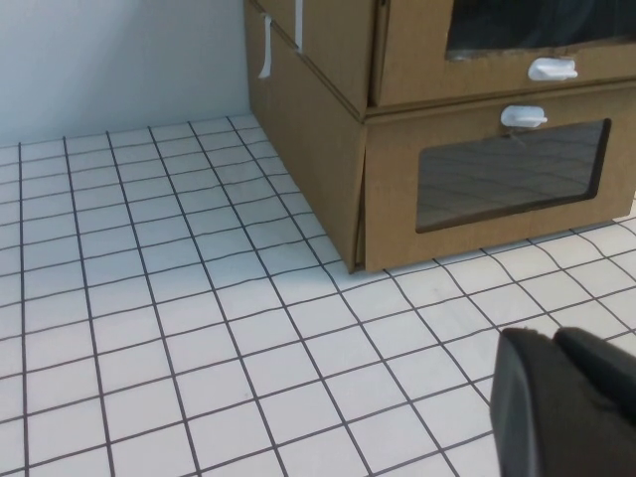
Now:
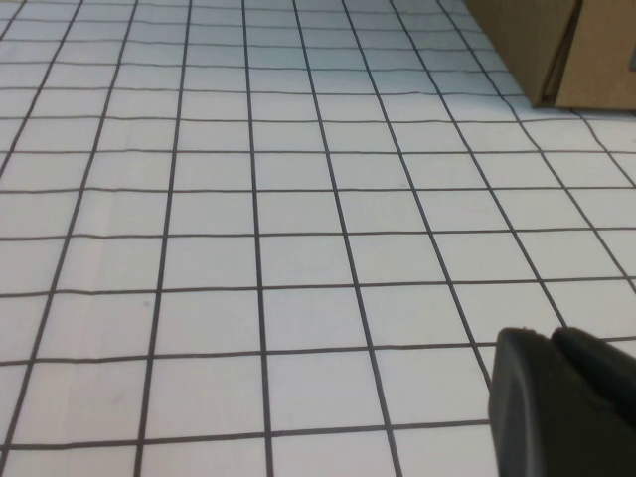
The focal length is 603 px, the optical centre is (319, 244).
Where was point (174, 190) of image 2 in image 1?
[30, 465]
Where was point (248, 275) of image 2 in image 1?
out of view
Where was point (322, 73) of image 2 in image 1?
[160, 275]
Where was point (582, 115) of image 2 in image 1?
[391, 273]
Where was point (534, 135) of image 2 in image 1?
[353, 305]
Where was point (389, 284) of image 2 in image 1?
out of view
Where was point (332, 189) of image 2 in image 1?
[182, 419]
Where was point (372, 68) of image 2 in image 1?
[205, 258]
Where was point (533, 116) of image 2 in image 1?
[350, 284]
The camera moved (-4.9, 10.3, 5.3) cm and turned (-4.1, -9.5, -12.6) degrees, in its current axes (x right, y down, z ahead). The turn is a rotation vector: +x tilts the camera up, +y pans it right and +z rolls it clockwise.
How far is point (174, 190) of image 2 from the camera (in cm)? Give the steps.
Match in image 1: (30, 465)
Lens distortion: small
With the camera's turn undone = (30, 465) rotated by (4.1, 9.5, 12.6) degrees = (116, 353)
Disparity in y = 353 - 190 = 163 px
Pixels from centre = 353 - 244 = 109 px
Depth = (focal length · move down - pixels from centre · move ahead) / disparity = (603 · 10.3 - 109 · 5.3) / 163 = (6210.9 - 577.7) / 163 = 5633.2 / 163 = 34.6 cm
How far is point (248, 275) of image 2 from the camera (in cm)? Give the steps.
Match in image 1: out of view, so can't triangulate
Estimated depth ≈ 30.1 cm
